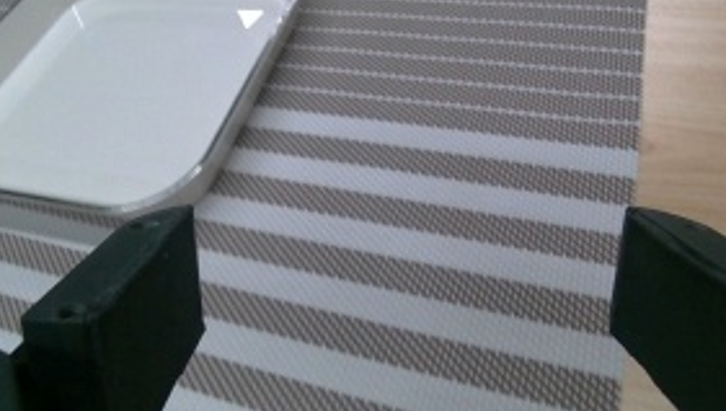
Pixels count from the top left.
<question>quick q: pixel (215, 166) under 300 millimetres from the cam? True or false?</question>
<answer>True</answer>
<question>Where in the image can you see the mat?</question>
<answer>(435, 215)</answer>
<question>Point to the tray.</question>
<answer>(107, 76)</answer>
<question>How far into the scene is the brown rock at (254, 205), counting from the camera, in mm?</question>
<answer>The camera can't see the brown rock from here.</answer>
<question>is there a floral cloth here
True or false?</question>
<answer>False</answer>
